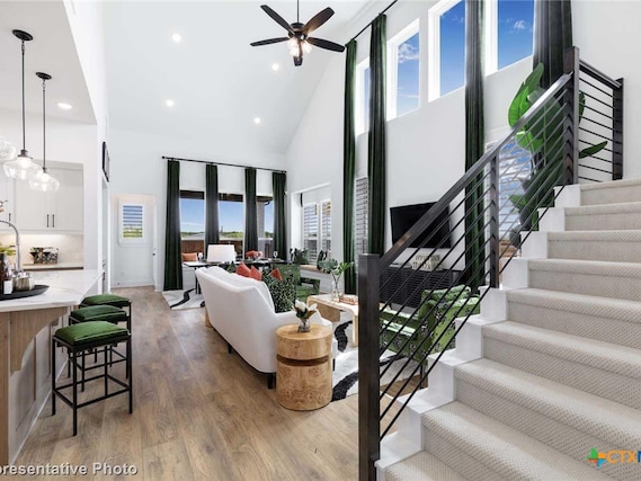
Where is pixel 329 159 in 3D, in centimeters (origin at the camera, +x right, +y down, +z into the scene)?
(21, -185, 775)

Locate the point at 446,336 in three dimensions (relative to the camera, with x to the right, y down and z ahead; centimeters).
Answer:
(101, 77, 271)

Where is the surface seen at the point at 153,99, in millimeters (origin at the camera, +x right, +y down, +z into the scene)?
(-3582, -3025, 7327)

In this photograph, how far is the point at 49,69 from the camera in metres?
2.89

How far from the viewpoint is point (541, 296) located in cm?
195

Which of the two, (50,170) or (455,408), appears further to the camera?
(50,170)

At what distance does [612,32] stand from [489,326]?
11.1ft

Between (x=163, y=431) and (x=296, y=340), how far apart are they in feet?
3.49

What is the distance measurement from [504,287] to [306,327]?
1.47 metres

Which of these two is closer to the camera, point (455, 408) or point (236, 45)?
point (455, 408)

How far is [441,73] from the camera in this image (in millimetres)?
5186

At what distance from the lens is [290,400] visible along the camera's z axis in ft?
8.54

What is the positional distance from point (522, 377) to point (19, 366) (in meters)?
2.80

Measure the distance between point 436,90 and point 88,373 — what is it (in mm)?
5674

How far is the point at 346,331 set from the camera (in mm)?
4611

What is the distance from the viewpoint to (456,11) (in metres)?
4.98

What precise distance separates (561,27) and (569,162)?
6.33 ft

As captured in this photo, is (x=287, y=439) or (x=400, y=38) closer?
(x=287, y=439)

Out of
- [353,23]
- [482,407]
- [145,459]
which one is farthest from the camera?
[353,23]

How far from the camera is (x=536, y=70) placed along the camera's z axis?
3.25 m

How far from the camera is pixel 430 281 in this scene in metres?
4.59

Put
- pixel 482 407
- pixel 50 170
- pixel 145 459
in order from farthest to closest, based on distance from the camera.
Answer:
pixel 50 170 → pixel 145 459 → pixel 482 407

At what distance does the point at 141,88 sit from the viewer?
7.06m
